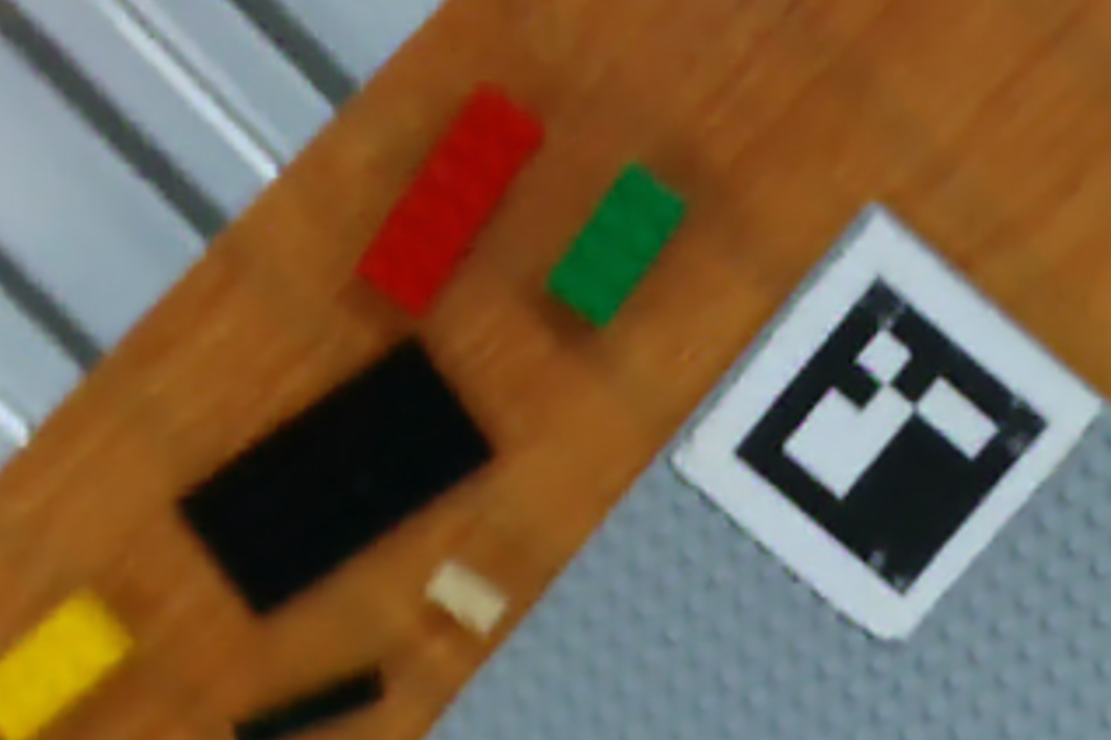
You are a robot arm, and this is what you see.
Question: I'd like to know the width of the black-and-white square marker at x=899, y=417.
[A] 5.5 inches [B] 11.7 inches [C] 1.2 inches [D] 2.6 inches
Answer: D

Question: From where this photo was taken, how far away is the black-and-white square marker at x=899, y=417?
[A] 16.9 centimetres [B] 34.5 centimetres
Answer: B

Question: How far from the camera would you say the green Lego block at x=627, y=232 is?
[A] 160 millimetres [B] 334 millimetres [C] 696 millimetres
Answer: B

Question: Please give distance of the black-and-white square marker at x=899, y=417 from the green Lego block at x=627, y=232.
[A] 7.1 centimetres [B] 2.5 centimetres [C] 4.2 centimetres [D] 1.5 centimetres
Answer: A

